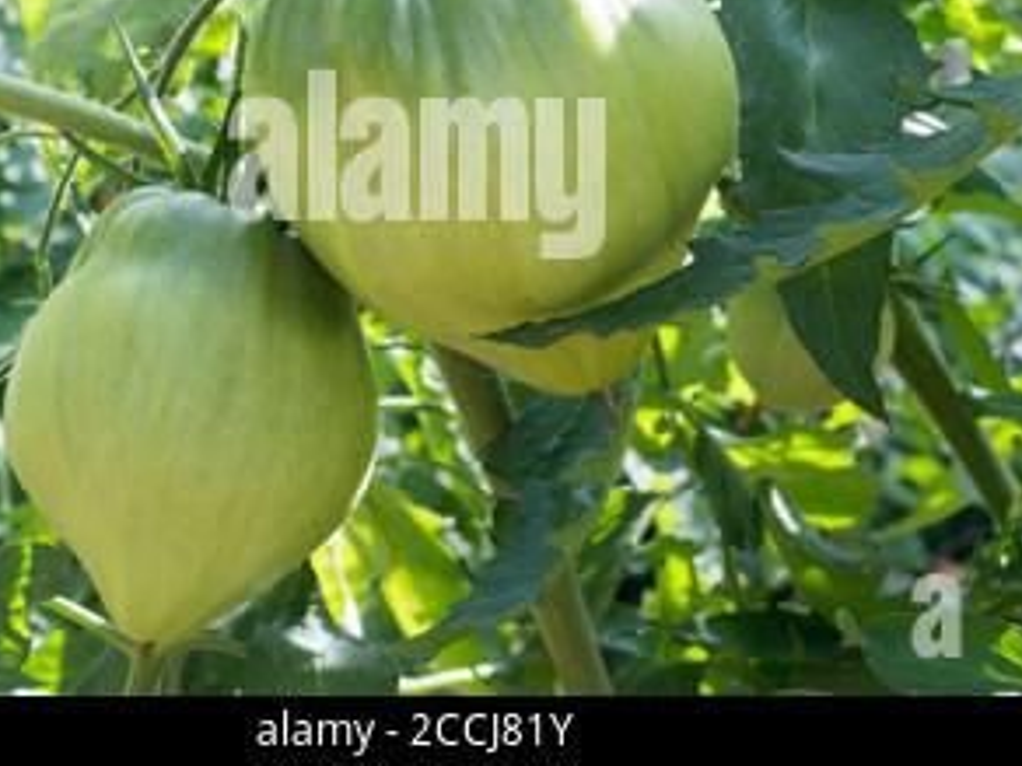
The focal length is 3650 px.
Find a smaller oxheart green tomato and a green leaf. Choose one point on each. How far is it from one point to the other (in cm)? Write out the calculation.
Smaller oxheart green tomato: pixel (190, 410), depth ~ 71.7 cm
Green leaf: pixel (859, 194), depth ~ 69.9 cm
Difference across the image ~ 13.6 cm
Depth difference = 71.7 - 69.9 = 1.8 cm
Straight-line distance = sqrt(difference across the image**2 + depth difference**2) = sqrt(13.6**2 + 1.8**2) = 13.7 cm
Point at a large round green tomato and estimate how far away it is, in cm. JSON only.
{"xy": [491, 50], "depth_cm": 69.2}
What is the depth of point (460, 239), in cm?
69.0
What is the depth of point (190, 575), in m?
0.730
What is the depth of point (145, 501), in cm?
71.9
